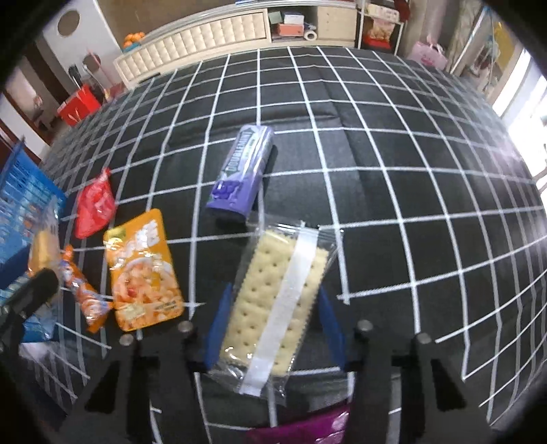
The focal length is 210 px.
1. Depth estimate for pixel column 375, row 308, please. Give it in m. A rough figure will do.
0.12
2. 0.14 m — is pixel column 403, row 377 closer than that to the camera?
Yep
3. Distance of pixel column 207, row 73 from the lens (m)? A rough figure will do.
0.24
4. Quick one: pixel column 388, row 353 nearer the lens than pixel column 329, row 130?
Yep
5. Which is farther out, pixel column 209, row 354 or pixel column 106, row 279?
pixel column 106, row 279
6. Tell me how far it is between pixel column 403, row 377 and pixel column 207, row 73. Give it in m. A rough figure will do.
0.39
